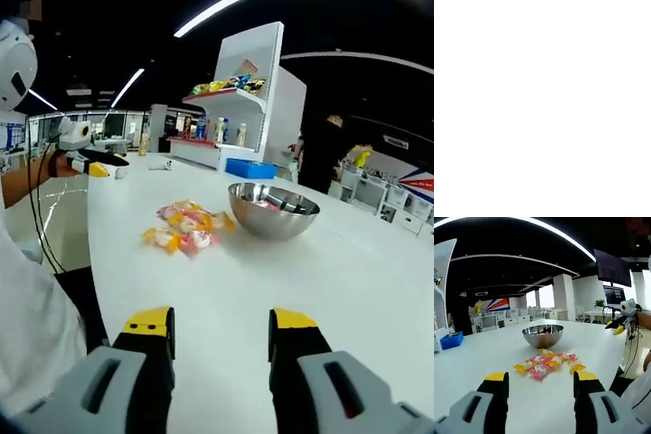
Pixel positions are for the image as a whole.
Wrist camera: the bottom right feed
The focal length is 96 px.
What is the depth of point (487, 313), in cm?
215.6
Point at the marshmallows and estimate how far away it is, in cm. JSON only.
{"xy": [548, 364], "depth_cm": 27.9}
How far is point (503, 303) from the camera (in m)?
6.075
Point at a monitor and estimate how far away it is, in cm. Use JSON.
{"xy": [615, 295], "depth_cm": 79.9}
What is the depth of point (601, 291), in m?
3.794
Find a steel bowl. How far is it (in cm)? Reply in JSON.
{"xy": [543, 335], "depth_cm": 36.4}
